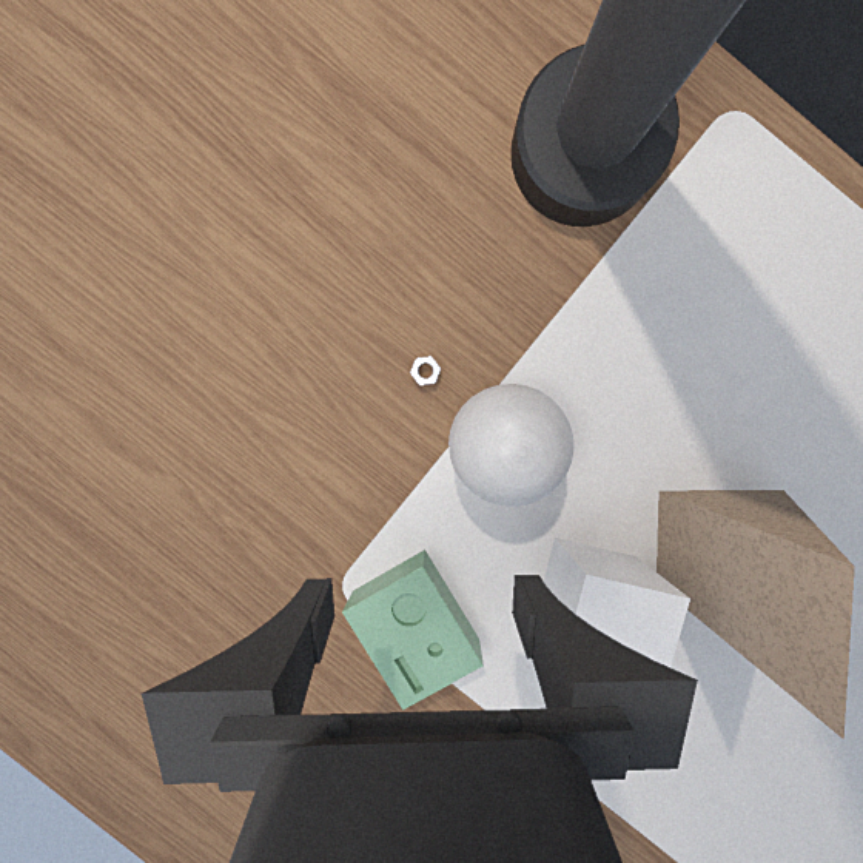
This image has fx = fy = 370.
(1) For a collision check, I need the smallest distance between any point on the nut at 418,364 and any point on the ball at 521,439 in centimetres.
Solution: 2.8cm.
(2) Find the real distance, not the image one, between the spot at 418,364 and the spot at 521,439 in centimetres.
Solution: 8.9cm.
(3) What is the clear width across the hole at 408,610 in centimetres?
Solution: 2.0cm.
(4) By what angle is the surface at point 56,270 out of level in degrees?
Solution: 0 deg.
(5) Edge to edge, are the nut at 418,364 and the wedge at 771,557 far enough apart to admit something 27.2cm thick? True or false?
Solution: False.
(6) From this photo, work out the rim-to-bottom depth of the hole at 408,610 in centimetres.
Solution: 0.4cm.
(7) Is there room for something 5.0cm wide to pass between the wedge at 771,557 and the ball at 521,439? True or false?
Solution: True.
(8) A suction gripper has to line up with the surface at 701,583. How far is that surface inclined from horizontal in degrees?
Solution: 90 deg.
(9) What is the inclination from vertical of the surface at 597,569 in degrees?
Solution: 0 deg.
